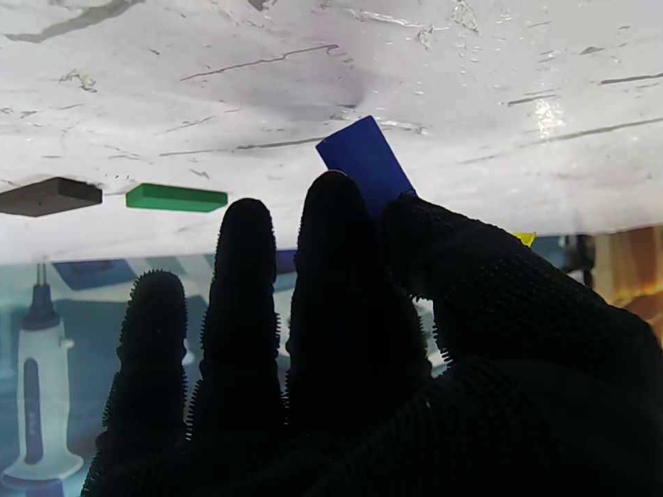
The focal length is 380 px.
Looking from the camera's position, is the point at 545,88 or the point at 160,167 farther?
the point at 160,167

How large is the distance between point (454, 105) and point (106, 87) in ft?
0.33

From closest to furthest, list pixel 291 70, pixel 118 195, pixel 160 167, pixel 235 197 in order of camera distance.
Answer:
1. pixel 291 70
2. pixel 160 167
3. pixel 118 195
4. pixel 235 197

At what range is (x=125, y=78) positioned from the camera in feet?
0.29

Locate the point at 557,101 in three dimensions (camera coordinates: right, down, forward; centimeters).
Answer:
(7.7, -5.0, 12.7)

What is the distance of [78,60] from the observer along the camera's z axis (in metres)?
0.08

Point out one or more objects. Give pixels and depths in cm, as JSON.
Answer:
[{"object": "blue domino", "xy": [364, 163], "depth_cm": 11.1}]

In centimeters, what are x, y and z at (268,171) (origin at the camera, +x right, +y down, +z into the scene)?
(-2.8, -3.4, 16.6)

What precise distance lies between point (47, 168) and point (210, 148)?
59 millimetres

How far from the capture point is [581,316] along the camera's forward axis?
0.187ft

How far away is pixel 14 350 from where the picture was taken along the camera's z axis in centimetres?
46.8

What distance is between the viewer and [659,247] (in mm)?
1186

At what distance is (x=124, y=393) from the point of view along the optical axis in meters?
0.11

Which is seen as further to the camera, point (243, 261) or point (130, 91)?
point (243, 261)

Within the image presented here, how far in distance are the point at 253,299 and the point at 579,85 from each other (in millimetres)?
121

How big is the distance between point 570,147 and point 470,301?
6.08 inches

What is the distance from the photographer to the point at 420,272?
0.08 metres

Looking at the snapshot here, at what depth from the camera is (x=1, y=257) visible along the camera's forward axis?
0.30 m
